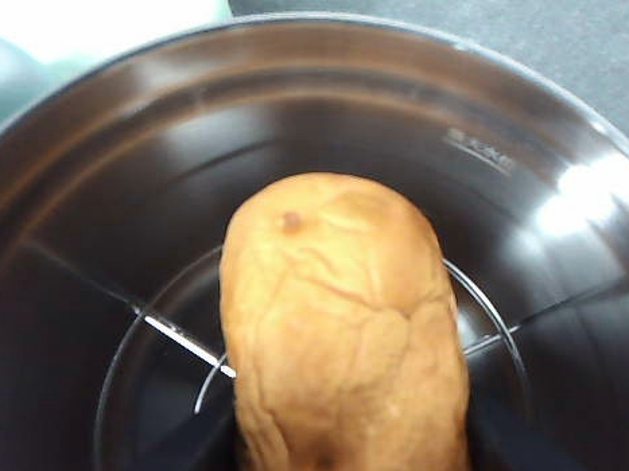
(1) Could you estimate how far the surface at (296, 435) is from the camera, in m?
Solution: 0.10 metres
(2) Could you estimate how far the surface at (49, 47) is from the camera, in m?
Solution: 0.18 metres
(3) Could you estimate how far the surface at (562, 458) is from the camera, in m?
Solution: 0.09 metres
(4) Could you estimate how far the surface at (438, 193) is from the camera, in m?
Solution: 0.14 metres
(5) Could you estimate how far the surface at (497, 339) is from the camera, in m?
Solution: 0.15 metres
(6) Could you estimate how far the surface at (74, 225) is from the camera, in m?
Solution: 0.13 metres
